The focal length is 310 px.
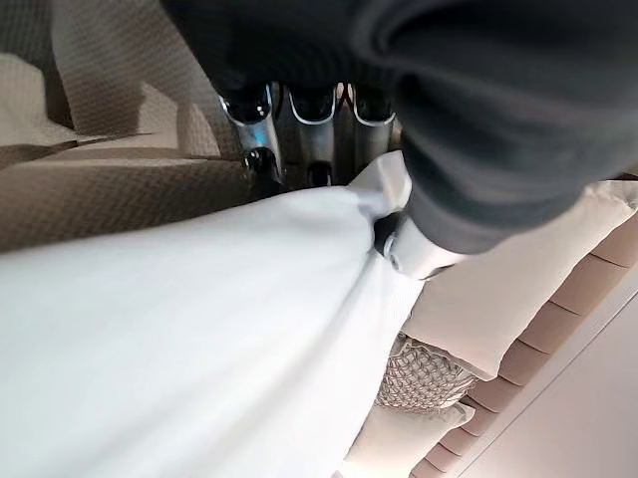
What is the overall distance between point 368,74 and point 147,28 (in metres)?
0.10

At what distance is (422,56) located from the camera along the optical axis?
0.05m

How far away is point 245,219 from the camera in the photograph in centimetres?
10.2

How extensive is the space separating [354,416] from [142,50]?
18.5 centimetres

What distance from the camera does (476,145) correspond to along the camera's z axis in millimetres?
56

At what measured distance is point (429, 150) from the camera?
0.06 meters

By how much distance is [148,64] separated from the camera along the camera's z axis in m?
0.12

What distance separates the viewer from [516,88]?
4.5cm

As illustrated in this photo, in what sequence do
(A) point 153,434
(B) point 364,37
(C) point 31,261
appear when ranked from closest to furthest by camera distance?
(B) point 364,37, (C) point 31,261, (A) point 153,434

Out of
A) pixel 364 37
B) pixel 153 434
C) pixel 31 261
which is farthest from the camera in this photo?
pixel 153 434

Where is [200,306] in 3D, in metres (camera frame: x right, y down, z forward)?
(-0.040, 0.016, 0.099)

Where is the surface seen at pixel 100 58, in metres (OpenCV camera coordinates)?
(-0.087, -0.076, 0.120)

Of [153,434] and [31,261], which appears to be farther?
[153,434]

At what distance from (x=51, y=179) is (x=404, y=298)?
5.69 inches

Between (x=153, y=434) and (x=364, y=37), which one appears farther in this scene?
(x=153, y=434)

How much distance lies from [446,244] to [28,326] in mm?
107

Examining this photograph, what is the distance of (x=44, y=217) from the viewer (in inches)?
4.11

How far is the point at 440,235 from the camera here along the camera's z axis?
85 millimetres

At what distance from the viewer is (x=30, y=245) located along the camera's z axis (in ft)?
0.33

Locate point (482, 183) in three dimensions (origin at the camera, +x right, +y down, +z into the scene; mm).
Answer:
(31, -14, 62)

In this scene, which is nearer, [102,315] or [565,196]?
[565,196]

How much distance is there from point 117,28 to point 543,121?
5.74 inches
